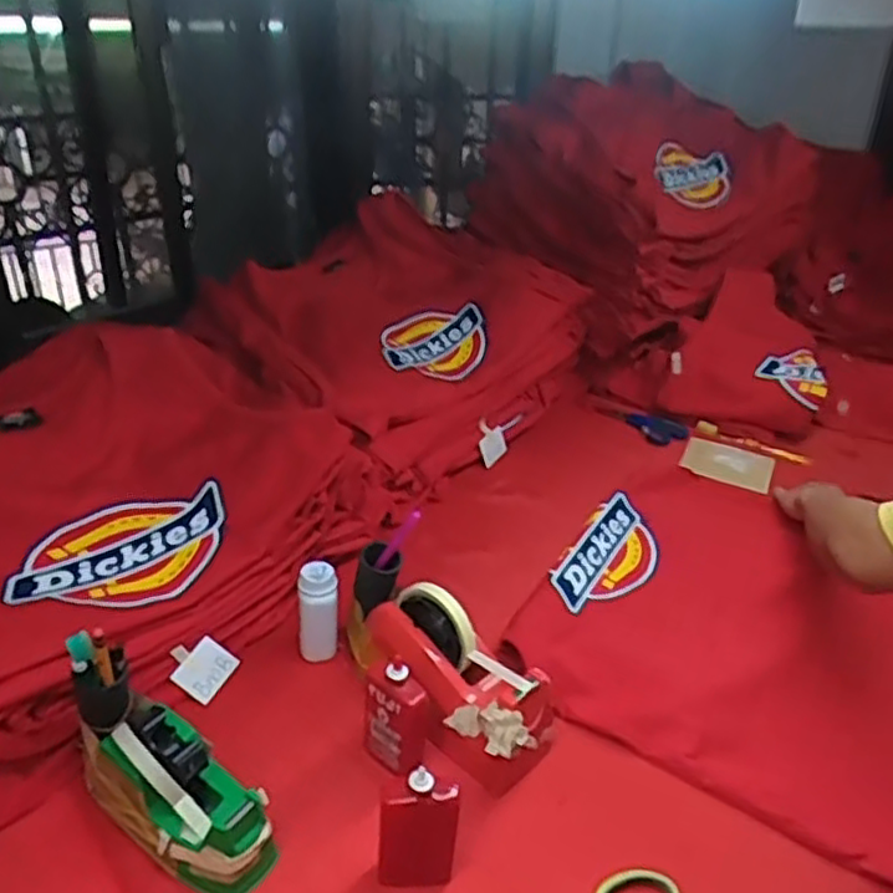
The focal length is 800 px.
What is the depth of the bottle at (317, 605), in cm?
78.7
